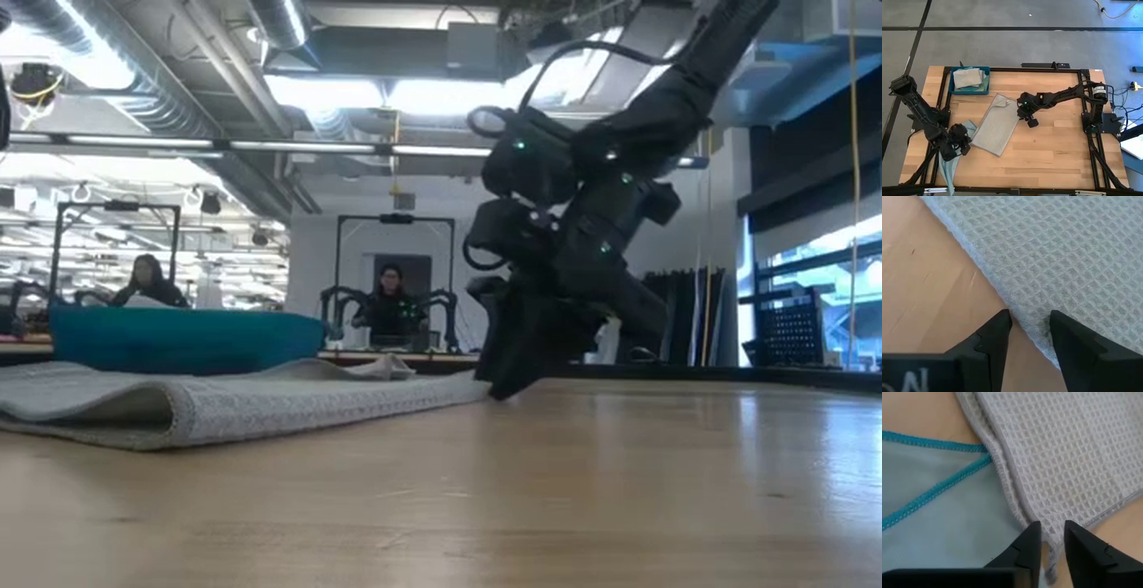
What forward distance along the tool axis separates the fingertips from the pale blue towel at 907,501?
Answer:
0.9 inches
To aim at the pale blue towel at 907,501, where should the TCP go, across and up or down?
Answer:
Left: 3.8 inches; up: 0.3 inches
